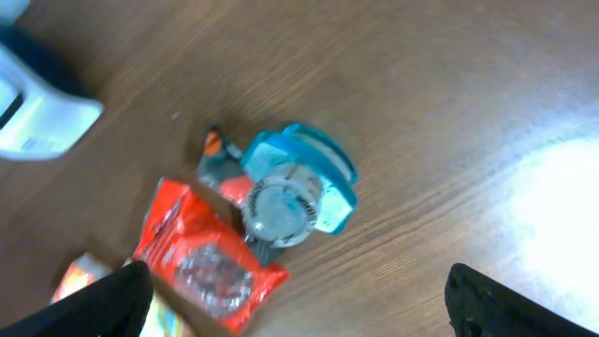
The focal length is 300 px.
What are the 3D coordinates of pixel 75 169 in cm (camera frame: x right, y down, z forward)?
(-25.8, 0.3, 35.0)

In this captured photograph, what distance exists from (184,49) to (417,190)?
0.265 metres

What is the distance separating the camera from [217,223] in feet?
1.008

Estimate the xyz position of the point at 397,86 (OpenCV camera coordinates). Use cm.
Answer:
(9.0, -7.2, 27.1)

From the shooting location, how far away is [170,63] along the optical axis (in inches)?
12.04

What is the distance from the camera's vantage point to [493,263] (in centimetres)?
28.4

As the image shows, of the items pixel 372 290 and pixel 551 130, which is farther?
pixel 372 290

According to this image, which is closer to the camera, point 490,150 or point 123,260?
point 490,150

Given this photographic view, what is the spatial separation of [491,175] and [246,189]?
0.728ft

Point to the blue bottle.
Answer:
(298, 191)

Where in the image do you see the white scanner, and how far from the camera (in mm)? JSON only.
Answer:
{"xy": [42, 112], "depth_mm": 275}

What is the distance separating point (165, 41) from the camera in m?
0.303

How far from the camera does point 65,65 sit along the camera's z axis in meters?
0.327

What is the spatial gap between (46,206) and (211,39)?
292 mm

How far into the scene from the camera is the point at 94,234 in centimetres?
36.2

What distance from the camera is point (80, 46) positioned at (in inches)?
12.62

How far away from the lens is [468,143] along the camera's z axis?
0.269m

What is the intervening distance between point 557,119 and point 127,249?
0.454m
